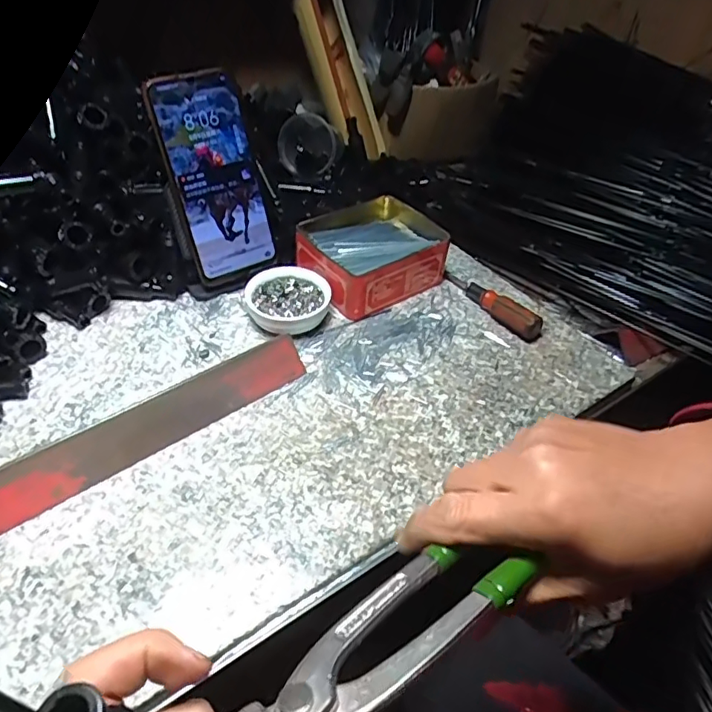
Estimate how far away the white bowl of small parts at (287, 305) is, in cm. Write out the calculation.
Edge pixels: (243, 299), (331, 299)
Real size parallel to the image plane ~ 7.6 cm
Size in the image = 331 - 243 = 88 px
Focal length ~ 560 px
Distance = focal length * real size / size in the image = 560 * 7.6 / 88 = 48.4 cm
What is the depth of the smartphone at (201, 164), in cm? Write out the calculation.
Edge pixels: (184, 74), (242, 276)
Real size parallel to the image plane ~ 17.7 cm
Size in the image = sqrt((242 - 184)**2 + (276 - 74)**2) = 210 px
Distance = focal length * real size / size in the image = 560 * 17.7 / 210 = 47.2 cm
